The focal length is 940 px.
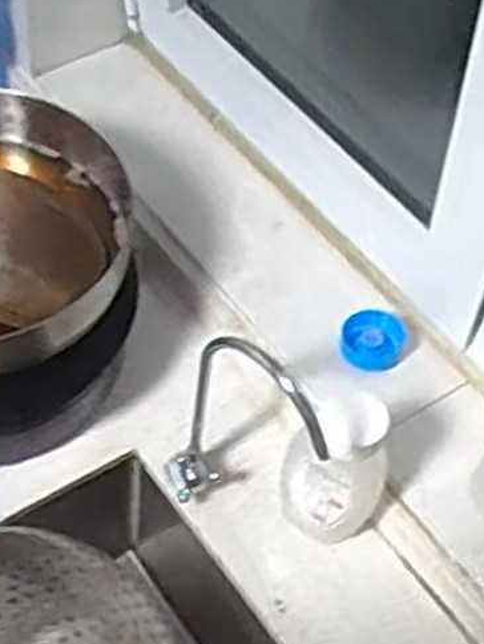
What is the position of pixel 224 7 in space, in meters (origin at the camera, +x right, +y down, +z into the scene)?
(-0.025, -0.377, 1.195)

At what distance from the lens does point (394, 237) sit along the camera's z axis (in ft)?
3.06

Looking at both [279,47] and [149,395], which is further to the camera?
[279,47]

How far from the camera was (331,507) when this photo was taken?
82.0cm

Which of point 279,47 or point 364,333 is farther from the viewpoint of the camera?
point 279,47

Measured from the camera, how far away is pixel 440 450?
34.37 inches

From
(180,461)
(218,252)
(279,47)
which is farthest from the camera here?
(279,47)

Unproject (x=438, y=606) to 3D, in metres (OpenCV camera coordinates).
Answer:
(0.167, 0.244, 0.806)

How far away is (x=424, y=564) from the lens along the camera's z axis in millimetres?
820

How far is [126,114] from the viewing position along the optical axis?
3.684 feet

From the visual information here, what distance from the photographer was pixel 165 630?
719mm

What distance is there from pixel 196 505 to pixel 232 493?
0.04 m

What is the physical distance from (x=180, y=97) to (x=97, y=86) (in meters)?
0.10

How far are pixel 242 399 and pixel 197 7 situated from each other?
18.27 inches

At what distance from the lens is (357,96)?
1.33 m

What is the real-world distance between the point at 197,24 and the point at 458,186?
442mm

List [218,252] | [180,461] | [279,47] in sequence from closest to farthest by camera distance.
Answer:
[180,461] < [218,252] < [279,47]

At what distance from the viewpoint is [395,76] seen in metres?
1.33

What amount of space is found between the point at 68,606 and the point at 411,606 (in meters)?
0.31

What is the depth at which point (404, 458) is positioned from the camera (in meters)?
0.86

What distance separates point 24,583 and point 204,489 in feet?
0.78

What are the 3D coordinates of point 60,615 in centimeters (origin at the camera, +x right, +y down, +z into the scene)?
(-12.9, 21.1, 64.9)
